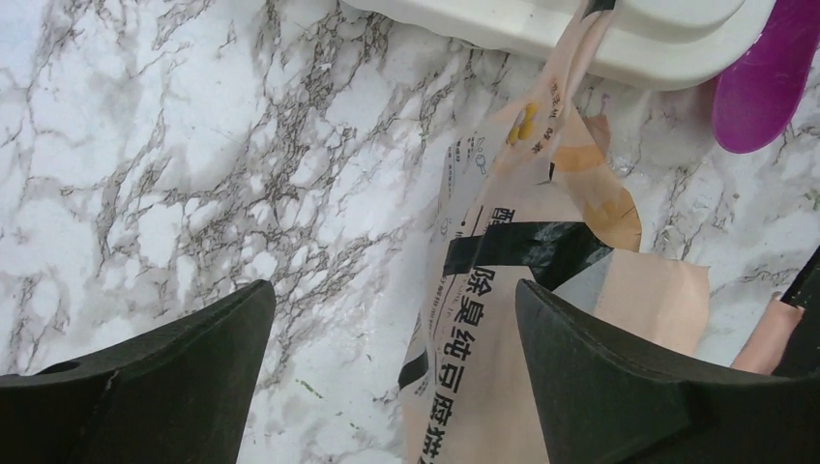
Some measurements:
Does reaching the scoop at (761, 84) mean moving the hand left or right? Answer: right
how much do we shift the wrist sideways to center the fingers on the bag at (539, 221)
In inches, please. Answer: 2.2 inches to the right
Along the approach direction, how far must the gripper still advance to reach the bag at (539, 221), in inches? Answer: 1.1 inches
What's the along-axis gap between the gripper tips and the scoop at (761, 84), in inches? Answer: 6.6 inches
